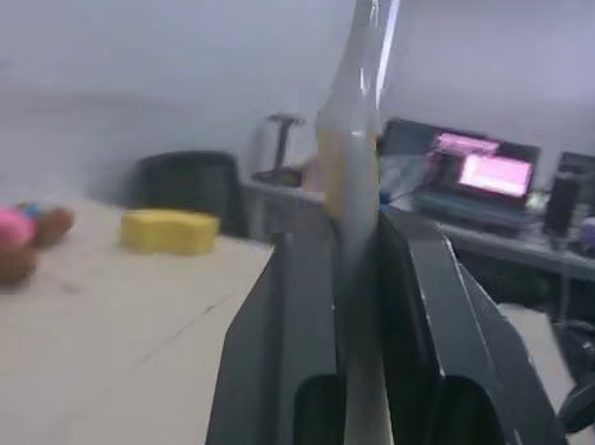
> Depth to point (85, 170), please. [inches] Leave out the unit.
35.7
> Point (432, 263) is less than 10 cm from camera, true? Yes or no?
Yes
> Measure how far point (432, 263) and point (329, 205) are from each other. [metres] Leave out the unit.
0.025
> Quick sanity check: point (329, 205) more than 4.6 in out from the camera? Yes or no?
No
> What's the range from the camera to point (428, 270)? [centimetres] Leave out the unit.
7.1
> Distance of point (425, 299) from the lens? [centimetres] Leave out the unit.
6.7
